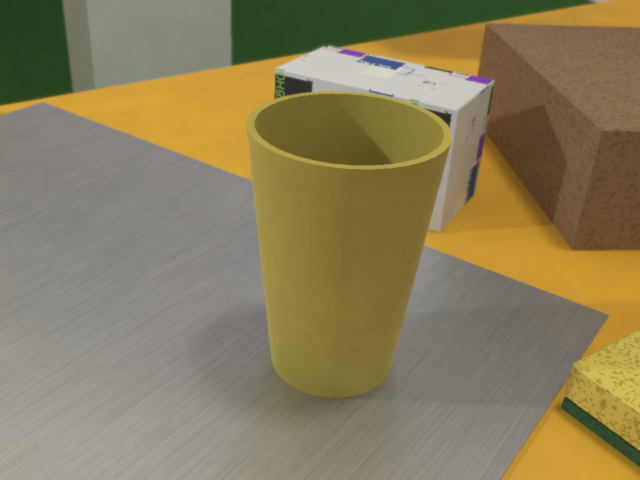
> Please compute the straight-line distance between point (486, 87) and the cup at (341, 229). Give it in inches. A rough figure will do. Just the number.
9
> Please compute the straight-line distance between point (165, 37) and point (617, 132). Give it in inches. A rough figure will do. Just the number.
69
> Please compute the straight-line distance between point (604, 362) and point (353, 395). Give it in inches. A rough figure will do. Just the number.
4
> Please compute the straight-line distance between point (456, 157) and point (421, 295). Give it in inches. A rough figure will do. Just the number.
4
